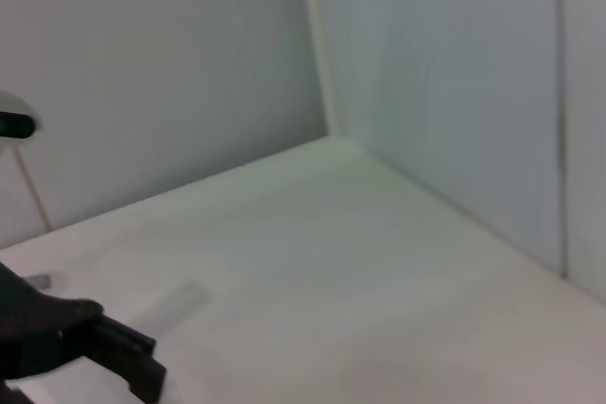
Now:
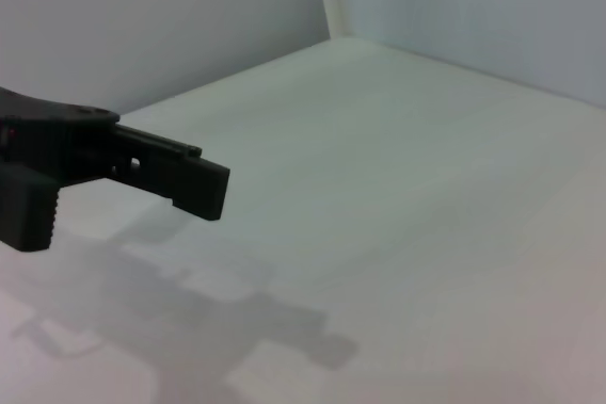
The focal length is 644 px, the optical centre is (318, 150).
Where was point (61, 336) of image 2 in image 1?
out of view
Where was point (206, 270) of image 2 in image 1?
[203, 362]
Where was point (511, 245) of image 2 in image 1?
[435, 371]
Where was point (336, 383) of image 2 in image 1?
out of view
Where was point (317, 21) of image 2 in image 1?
[321, 112]
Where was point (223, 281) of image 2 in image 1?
[215, 376]
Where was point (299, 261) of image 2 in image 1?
[274, 364]
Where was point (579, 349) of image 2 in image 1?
out of view
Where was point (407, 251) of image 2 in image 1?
[357, 365]
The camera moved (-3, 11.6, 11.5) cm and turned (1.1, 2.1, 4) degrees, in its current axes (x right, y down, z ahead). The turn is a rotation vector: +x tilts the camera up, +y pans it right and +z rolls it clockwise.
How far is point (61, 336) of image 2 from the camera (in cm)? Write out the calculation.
Same point in image 1: out of view, so can't triangulate
Depth: about 38.1 cm
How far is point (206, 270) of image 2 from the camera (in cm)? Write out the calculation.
Same point in image 1: (203, 362)
Lens distortion: small
Corrected for the turn = (203, 362) rotated by (-1.1, -2.1, -4) degrees = (193, 386)
Disparity in y = 386 - 270 = 116 px
Pixels from centre = 386 - 150 = 236 px
Depth = (focal length * move down - pixels from centre * move ahead) / disparity = (644 * 11.6 - 236 * 11.5) / 116 = (7470.4 - 2714) / 116 = 4756.4 / 116 = 41.0 cm
